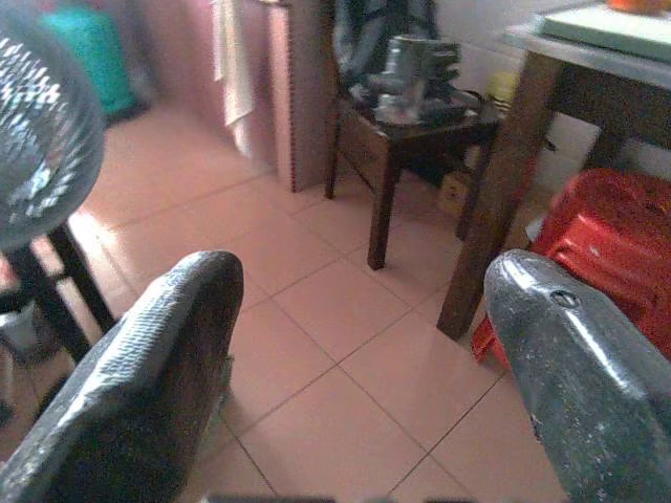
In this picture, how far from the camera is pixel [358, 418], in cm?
about 88.1 cm
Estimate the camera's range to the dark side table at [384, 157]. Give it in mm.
about 1023 mm
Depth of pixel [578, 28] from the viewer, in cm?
about 61.0 cm
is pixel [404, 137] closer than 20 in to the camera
no
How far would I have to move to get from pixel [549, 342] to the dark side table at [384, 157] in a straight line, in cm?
about 98.3 cm
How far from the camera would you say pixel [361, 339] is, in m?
about 1.021 m
